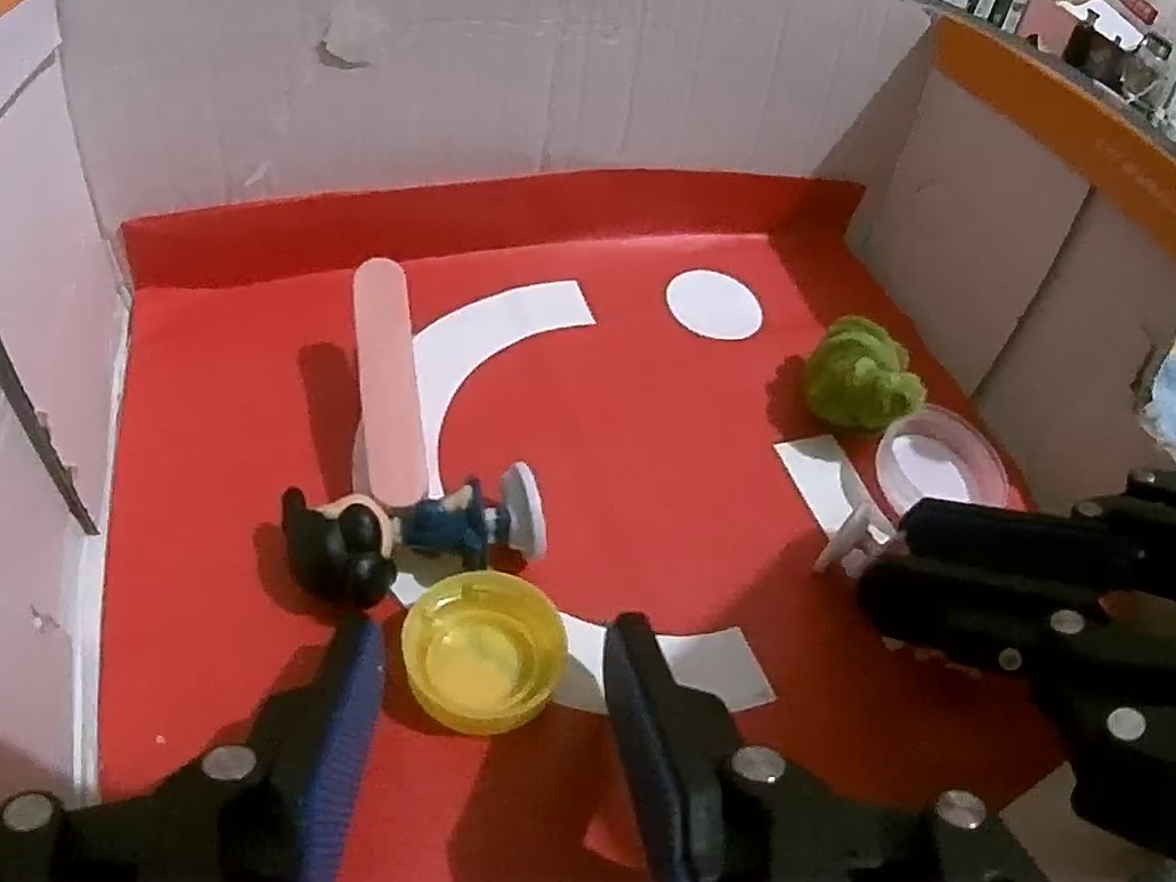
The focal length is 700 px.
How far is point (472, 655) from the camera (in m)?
0.124
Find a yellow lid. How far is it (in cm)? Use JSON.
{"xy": [480, 644], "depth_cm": 12.5}
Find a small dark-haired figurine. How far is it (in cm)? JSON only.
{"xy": [341, 547], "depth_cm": 12.8}
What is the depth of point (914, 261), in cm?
21.7
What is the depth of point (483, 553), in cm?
13.5
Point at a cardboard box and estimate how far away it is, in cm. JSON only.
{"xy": [49, 160], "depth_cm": 12.9}
